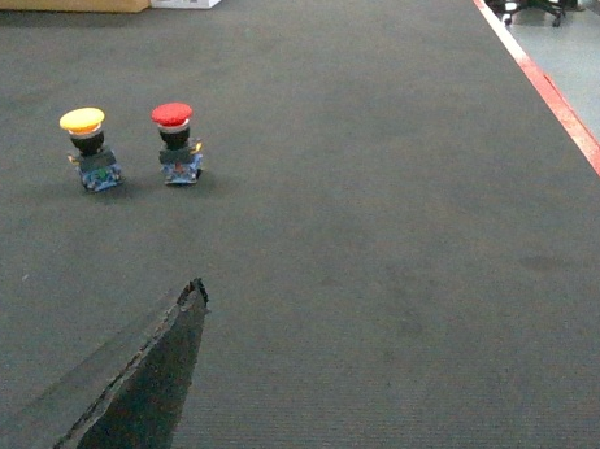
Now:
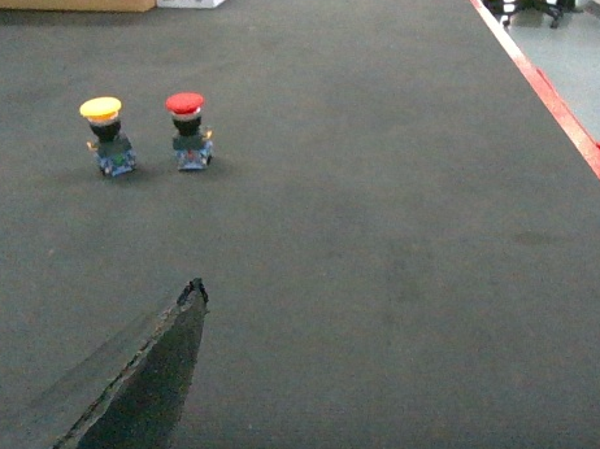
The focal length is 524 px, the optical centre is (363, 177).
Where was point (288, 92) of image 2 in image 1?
[284, 99]
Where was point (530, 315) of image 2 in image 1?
[543, 352]
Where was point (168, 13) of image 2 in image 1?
[161, 14]
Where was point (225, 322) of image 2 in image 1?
[210, 360]
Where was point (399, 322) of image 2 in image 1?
[400, 360]
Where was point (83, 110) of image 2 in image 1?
[64, 122]
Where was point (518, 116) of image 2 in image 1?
[525, 124]
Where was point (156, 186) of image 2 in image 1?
[141, 202]
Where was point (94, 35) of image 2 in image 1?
[84, 37]
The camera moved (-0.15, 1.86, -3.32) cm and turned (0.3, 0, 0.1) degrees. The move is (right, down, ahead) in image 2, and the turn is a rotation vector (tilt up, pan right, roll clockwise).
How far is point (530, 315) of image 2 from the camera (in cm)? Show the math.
In image 1: (543, 352)
Lens distortion: small
Without the rotation = (543, 352) rotated by (-0.3, 0, -0.1) degrees = (544, 355)
Shift in y = 355 - 315 = 40 px
Pixels from centre = 355 - 177 = 178 px
Depth = (focal length × move down - pixels from centre × move ahead) / shift = (524 × 1.86 - 178 × (-3.32)) / 40 = (974.64 - (-590.96)) / 40 = 1565.6 / 40 = 39.1 cm
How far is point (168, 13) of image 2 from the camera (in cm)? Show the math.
In image 1: (161, 14)
Lens distortion: small
Without the rotation = (161, 14) rotated by (-0.3, 0, -0.1) degrees = (161, 17)
Shift in x = 161 - 168 = -7 px, too small to triangulate
Depth ≈ 117.3 cm
